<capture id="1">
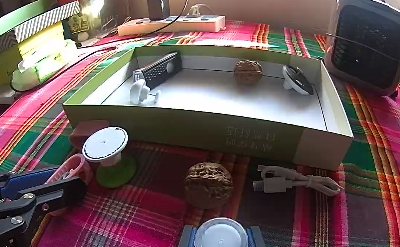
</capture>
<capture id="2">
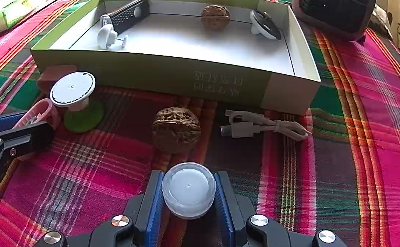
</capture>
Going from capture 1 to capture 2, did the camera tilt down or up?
Down.
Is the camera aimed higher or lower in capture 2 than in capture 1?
Lower.
